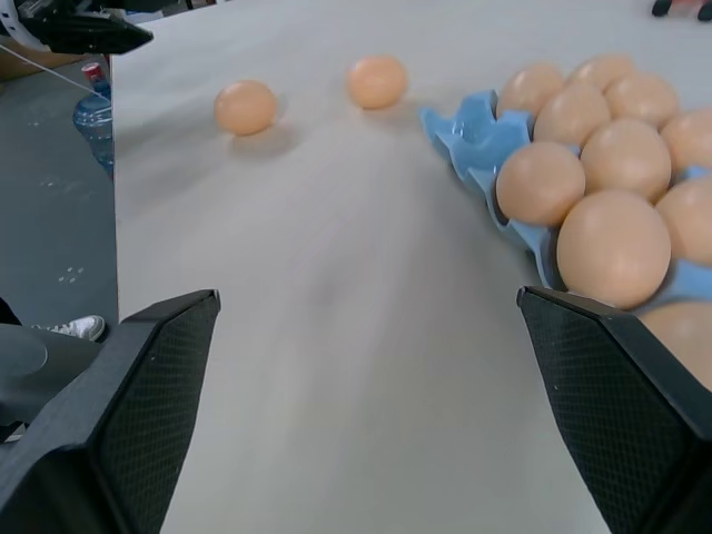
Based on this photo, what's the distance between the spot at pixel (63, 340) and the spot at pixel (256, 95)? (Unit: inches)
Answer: ~12.4 inches.
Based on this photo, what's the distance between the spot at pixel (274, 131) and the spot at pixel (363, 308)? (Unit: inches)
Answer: ~7.9 inches.
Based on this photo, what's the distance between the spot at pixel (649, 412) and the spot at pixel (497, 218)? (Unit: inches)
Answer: ~6.7 inches.
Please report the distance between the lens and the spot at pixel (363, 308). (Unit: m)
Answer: ~0.217 metres.
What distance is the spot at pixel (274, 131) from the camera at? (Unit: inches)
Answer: ~14.0 inches.
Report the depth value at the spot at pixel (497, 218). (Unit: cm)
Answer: ~22.1 centimetres.
